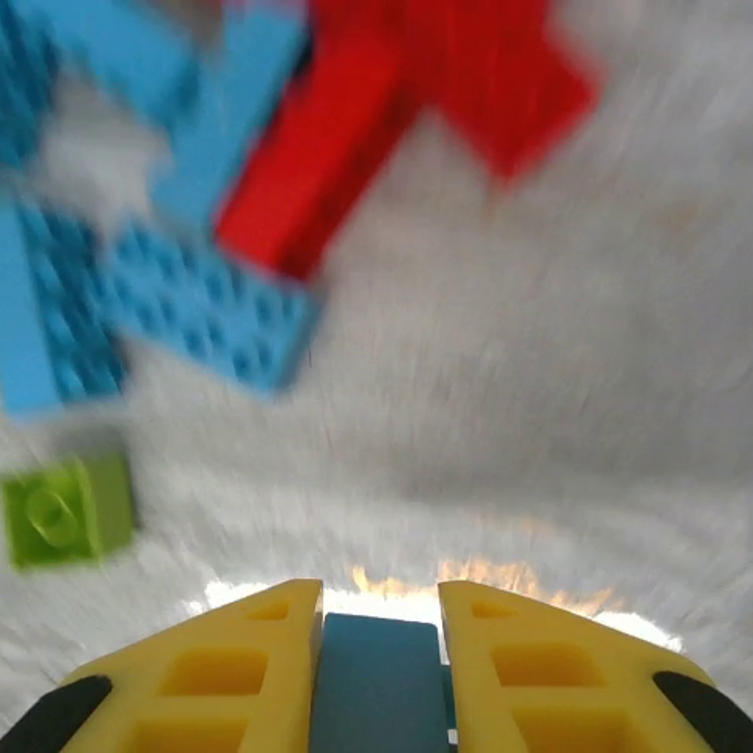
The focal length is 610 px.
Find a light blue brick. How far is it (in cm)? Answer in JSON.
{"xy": [265, 38], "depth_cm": 15.6}
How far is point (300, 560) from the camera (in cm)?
19.0
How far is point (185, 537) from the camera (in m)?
0.198
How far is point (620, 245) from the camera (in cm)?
17.0
